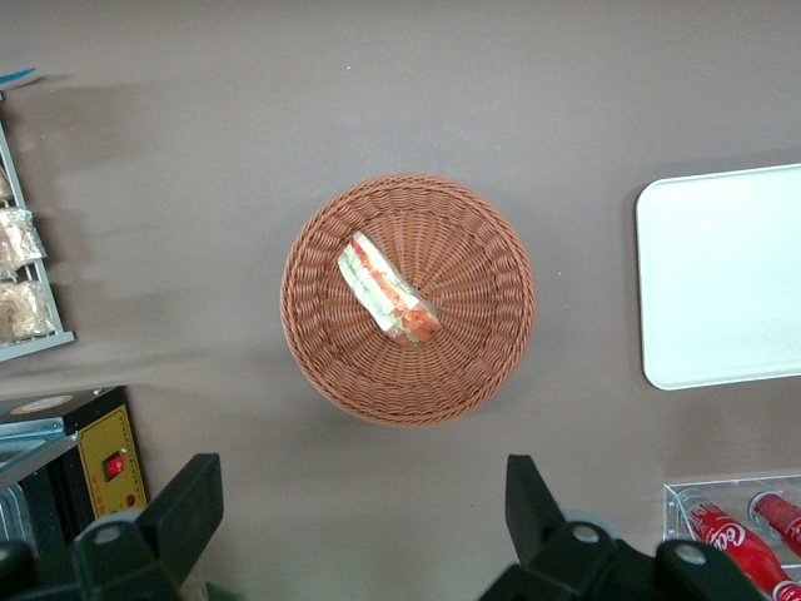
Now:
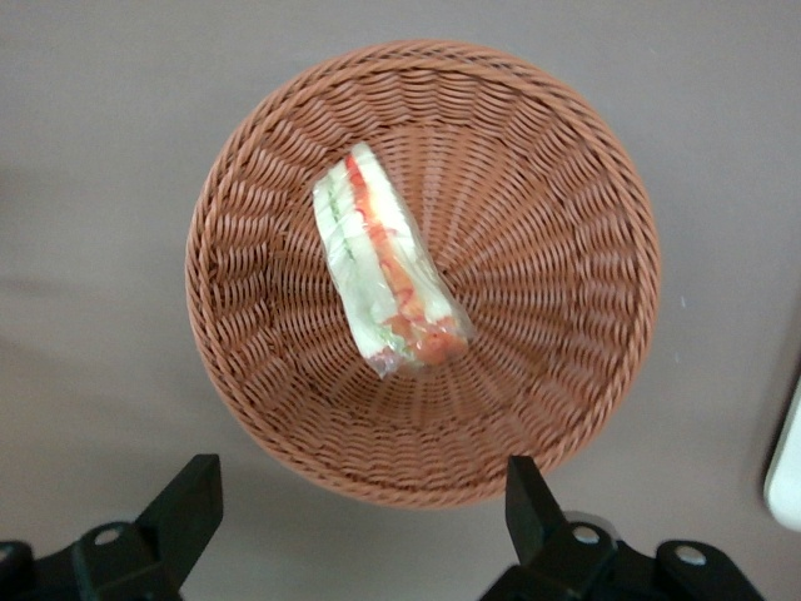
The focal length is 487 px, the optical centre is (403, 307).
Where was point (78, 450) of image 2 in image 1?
[229, 448]
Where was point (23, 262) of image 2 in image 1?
[183, 341]
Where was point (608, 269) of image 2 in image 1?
[504, 265]
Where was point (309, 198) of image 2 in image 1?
[336, 267]
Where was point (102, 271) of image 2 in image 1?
[227, 335]
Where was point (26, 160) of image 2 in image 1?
[178, 284]
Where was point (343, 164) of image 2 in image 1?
[350, 245]
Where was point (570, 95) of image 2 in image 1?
[455, 185]
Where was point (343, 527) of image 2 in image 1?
[398, 460]
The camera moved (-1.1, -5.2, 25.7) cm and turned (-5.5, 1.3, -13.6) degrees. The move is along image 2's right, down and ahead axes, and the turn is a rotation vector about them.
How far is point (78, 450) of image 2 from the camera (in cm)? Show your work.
Match in image 1: (229, 448)
Lens distortion: small
Corrected for the turn = (229, 448) rotated by (5.5, -1.3, 13.6) degrees = (197, 355)
Disparity in x = 197 - 78 = 119 px
Pixels from centre = 197 - 403 = -206 px
Depth = (focal length * move right - pixels from centre * move ahead) / disparity = (487 * (-1.1) - (-206) * 25.7) / 119 = (-535.7 - (-5294.2)) / 119 = 4758.5 / 119 = 40.0 cm
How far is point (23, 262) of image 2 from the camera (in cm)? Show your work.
Match in image 1: (183, 341)
Lens distortion: small
Corrected for the turn = (183, 341) rotated by (5.5, -1.3, 13.6) degrees = (173, 240)
Disparity in x = 173 - 23 = 150 px
Pixels from centre = 173 - 403 = -230 px
Depth = (focal length * move right - pixels from centre * move ahead) / disparity = (487 * (-1.1) - (-230) * 25.7) / 150 = (-535.7 - (-5911)) / 150 = 5375.3 / 150 = 35.8 cm
